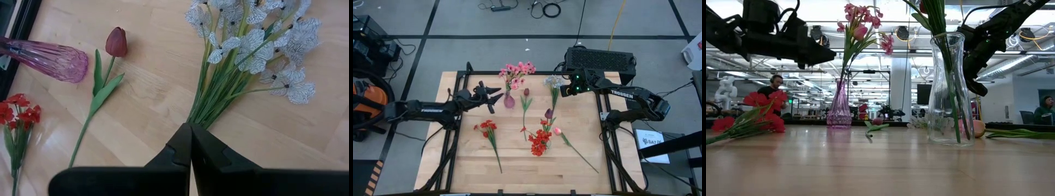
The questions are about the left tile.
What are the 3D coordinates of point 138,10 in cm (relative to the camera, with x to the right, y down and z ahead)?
(-5.9, -14.7, 28.7)

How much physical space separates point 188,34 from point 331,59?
0.505ft

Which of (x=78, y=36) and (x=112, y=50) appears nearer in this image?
(x=112, y=50)

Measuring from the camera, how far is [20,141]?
0.41 metres

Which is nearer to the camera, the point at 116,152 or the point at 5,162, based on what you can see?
the point at 116,152

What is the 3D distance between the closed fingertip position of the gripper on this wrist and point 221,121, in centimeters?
9.8

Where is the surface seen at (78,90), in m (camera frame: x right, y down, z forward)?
(-0.190, -0.018, 0.343)

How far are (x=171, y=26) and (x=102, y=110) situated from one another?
17.8 cm

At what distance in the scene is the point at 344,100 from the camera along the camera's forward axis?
0.15m

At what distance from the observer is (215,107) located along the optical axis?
0.18m

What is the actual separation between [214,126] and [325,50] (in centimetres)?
12.7

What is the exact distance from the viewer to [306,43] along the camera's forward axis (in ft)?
0.50

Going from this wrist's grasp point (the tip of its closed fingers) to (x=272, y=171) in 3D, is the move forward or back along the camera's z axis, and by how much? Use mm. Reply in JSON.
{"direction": "back", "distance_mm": 75}

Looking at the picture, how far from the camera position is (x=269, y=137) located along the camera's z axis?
172 millimetres

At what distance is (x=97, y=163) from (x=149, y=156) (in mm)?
109

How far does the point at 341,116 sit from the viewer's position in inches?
5.84

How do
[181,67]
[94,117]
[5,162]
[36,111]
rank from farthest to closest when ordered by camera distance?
[5,162] → [36,111] → [94,117] → [181,67]

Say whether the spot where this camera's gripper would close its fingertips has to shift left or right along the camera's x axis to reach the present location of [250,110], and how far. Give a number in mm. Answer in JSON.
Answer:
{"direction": "right", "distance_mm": 69}

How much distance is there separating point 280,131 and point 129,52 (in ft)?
0.77

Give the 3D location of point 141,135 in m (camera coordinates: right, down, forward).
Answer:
(-0.049, 0.052, 0.252)

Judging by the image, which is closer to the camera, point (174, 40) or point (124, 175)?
point (124, 175)

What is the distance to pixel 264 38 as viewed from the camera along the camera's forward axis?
15.3 centimetres

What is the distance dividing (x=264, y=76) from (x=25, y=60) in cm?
34.3

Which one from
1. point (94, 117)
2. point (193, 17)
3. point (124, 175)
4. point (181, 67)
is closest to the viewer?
point (124, 175)

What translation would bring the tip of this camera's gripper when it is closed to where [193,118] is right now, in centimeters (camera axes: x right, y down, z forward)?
(1.0, 0.3, 8.5)

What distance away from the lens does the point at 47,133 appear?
37.9cm

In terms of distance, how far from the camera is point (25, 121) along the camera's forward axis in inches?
15.92
